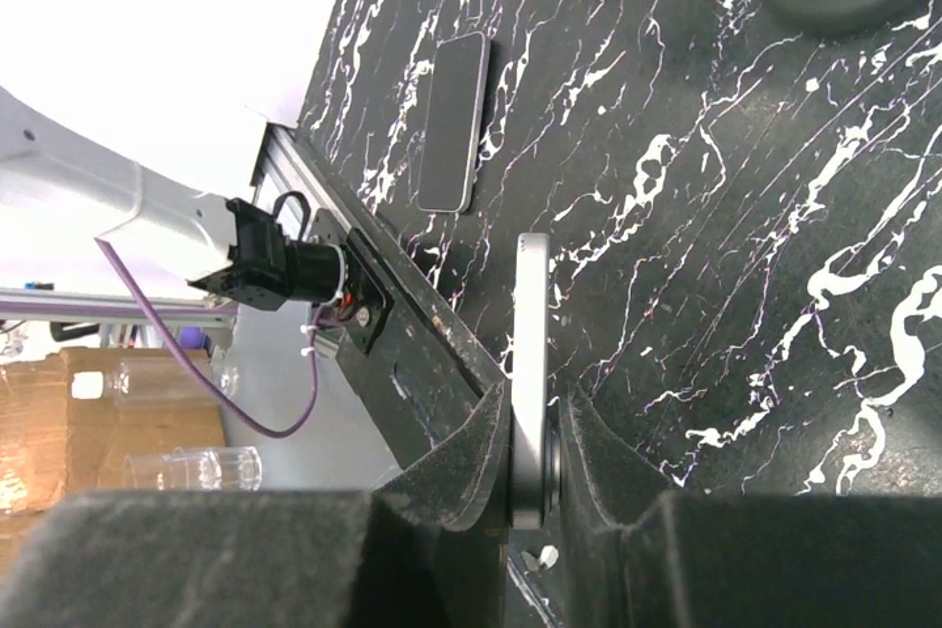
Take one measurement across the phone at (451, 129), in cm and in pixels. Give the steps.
Actual size ≈ 14.8 cm
Edges: (442, 211), (463, 36)
Size in pixels = √((463 - 442)² + (211 - 36)²) = 176 px
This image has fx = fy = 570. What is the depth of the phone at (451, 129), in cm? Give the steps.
Distance from the camera = focal length × actual size / size in pixels = 570 × 14.8 / 176 = 47.9 cm
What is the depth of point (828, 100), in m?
0.277
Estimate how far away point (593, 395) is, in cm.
36.8
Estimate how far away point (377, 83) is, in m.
0.591
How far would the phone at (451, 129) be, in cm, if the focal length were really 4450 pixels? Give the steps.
Distance from the camera = focal length × actual size / size in pixels = 4450 × 14.8 / 176 = 374.2 cm
